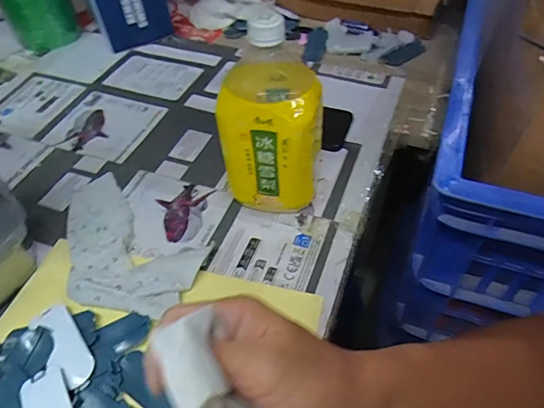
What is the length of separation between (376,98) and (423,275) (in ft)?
0.885

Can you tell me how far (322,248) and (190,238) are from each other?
14.1 centimetres

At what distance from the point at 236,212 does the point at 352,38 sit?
0.401 meters

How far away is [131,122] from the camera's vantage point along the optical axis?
0.597m

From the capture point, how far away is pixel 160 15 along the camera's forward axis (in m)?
0.710

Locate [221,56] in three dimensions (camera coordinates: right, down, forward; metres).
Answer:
(-0.081, -0.237, 0.698)

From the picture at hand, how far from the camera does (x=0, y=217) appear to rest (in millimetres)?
381

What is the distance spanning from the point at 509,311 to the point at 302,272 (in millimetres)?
250

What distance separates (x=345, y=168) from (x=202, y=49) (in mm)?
346

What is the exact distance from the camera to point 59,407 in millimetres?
334

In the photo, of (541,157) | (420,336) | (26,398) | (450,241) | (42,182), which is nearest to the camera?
(26,398)

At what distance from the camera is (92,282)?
40.3 centimetres

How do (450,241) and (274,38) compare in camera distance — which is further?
(450,241)

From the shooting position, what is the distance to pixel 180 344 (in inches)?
8.80

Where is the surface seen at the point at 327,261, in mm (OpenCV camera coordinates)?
(57, 58, 441)

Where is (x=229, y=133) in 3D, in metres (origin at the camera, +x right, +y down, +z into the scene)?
(-0.040, -0.066, 0.407)

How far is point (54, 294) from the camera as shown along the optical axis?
41.7 centimetres

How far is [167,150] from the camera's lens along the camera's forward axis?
56.5 centimetres

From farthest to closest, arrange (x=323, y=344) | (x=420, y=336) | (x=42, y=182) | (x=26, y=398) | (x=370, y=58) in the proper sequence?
(x=370, y=58), (x=420, y=336), (x=42, y=182), (x=26, y=398), (x=323, y=344)

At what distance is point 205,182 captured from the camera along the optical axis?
519 mm

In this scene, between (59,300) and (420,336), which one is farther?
(420,336)

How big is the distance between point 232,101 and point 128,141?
0.240 meters

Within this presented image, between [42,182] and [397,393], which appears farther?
[42,182]
